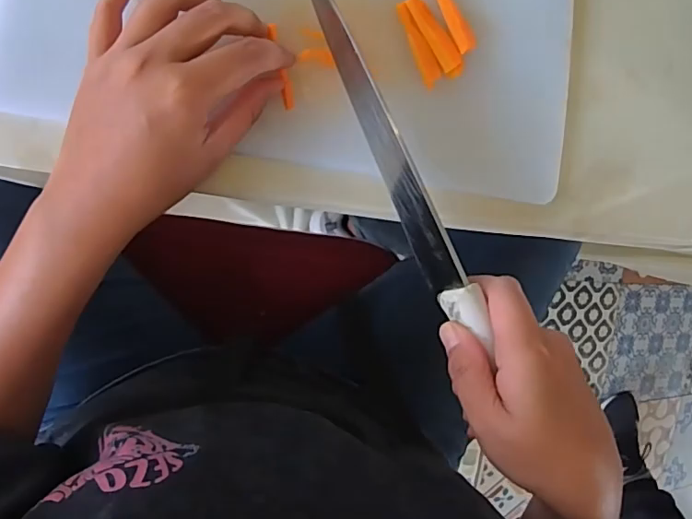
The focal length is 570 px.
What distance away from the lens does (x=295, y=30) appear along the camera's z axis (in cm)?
28.6

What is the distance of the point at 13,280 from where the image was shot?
24.8 cm

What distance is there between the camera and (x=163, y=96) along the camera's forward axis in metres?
0.220

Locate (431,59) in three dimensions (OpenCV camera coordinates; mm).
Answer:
(49, -111, 301)

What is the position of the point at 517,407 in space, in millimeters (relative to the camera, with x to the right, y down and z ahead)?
(78, 70, 250)

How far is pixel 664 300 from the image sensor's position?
4.101ft

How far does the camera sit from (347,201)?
12.00 inches

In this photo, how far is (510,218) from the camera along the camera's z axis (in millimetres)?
352

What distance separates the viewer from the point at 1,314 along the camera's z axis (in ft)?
0.816

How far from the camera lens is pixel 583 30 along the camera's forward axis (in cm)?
33.6

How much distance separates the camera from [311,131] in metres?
0.293

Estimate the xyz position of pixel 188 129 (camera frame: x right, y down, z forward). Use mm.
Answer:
(-67, -54, 230)
